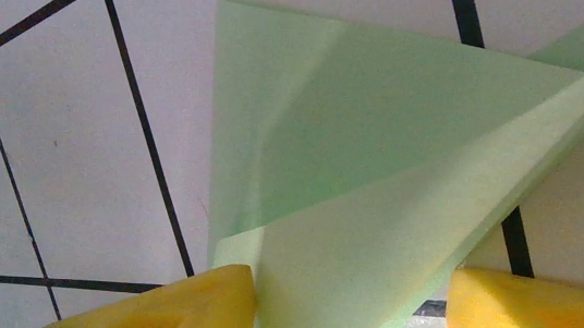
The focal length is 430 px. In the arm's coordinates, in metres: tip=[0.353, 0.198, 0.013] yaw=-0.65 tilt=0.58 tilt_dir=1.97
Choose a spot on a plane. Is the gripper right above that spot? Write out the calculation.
Plane: pixel (357, 144)
Spot straight below the gripper: (365, 275)
Error right in the image ≈ -0.002 m
Error up in the image ≈ 0.030 m
Image right, in the arm's axes = (cos(yaw), sin(yaw)) = (cos(-0.65), sin(-0.65)) = (0.796, -0.605)
Image up, in the arm's axes = (-sin(yaw), cos(yaw)) = (0.605, 0.796)
Move = error right × image right + error up × image up = -0.002 × (0.796, -0.605) + 0.030 × (0.605, 0.796) = (0.017, 0.025) m
New position = tip + move = (0.353, 0.198) + (0.017, 0.025) = (0.370, 0.223) m
Length of the move = √(0.017² + 0.025²) = 0.030 m
Lined up (within 0.02 m)? 0.030 ≥ 0.02, so no
